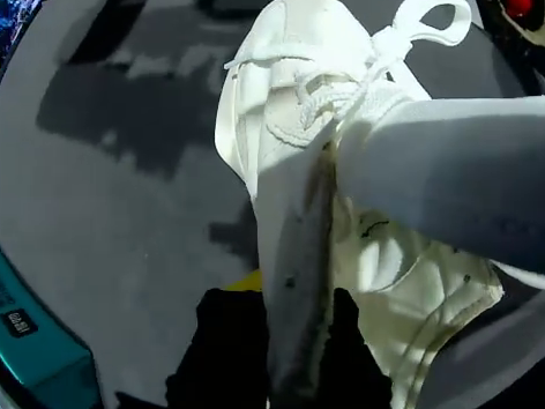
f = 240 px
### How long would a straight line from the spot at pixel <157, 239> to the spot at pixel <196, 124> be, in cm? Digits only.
11.8

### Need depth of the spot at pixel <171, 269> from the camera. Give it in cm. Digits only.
21.8

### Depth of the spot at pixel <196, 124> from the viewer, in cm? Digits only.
21.7

